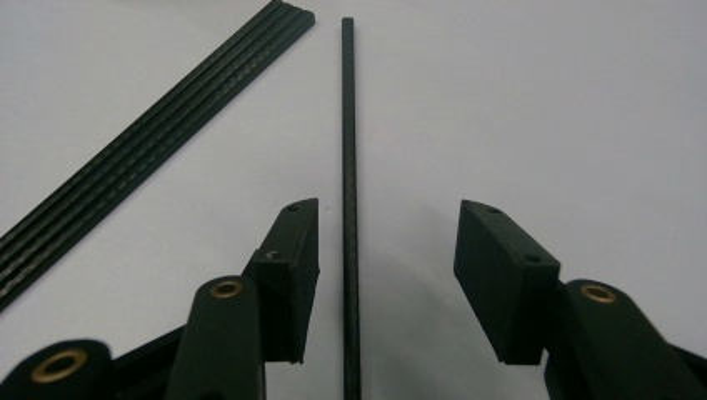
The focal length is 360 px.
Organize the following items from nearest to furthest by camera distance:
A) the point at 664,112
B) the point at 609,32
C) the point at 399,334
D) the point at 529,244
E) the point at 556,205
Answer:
the point at 529,244
the point at 399,334
the point at 556,205
the point at 664,112
the point at 609,32

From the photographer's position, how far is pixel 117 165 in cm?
14.2

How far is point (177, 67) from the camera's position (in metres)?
0.17

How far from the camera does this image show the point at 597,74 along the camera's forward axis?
0.560 feet

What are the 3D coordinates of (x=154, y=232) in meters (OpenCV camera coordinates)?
(-0.073, 0.012, 0.133)

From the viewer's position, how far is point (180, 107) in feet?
0.51

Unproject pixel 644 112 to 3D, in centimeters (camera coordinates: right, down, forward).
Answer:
(12.9, -3.9, 15.9)

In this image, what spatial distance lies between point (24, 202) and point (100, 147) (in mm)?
33

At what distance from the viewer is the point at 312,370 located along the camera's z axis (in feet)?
0.36

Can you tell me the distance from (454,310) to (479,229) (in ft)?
0.15

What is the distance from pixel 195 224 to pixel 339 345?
2.69 inches

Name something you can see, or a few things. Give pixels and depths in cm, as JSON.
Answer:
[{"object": "rod", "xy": [349, 167], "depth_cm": 14.4}]

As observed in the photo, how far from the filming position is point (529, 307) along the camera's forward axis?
0.07 meters

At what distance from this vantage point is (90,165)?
142 millimetres

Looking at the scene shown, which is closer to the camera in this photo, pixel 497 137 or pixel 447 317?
pixel 447 317

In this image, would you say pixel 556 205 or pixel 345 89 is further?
pixel 345 89

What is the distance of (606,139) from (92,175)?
0.21m

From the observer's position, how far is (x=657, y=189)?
140 millimetres
